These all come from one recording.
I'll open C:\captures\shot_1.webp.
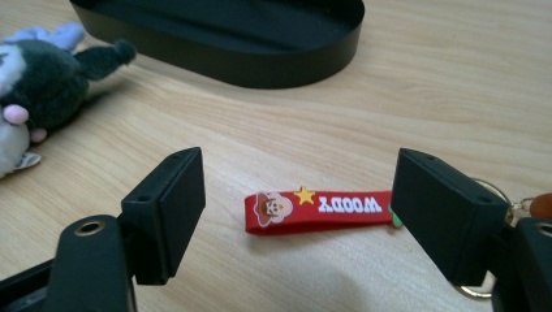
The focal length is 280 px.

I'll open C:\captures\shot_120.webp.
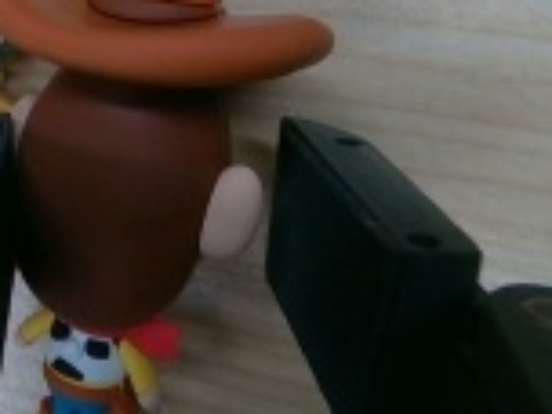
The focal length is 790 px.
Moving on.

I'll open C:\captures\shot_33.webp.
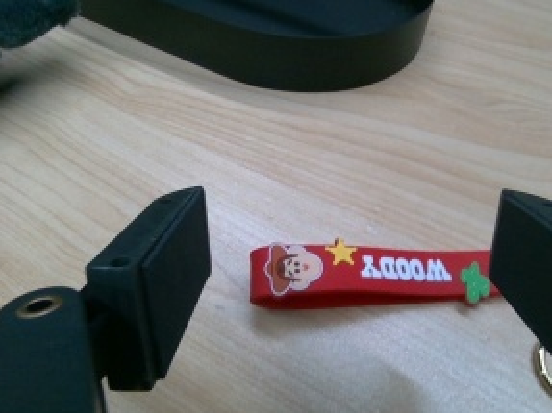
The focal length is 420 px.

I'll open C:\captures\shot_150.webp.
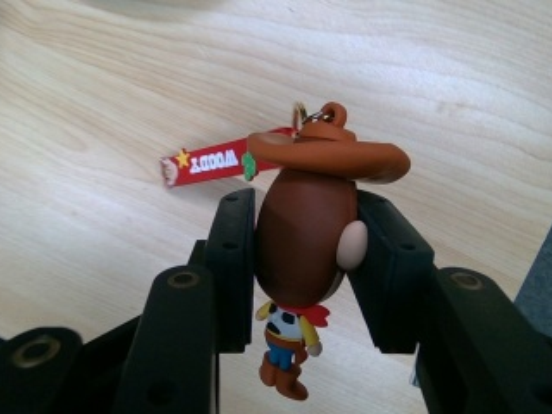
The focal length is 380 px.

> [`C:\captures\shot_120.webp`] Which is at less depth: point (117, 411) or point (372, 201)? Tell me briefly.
The closer one is point (372, 201).
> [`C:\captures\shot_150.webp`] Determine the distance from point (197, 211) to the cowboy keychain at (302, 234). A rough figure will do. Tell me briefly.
About 15cm apart.
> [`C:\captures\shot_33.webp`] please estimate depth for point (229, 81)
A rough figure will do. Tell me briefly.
Roughly 21cm from the viewpoint.
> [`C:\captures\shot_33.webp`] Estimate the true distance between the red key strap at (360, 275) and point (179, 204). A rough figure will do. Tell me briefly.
Straight line: 6cm.
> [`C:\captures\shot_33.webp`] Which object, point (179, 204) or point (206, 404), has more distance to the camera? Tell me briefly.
I think point (206, 404).
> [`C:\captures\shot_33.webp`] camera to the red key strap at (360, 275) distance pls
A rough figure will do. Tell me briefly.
The camera is 13cm from the red key strap at (360, 275).
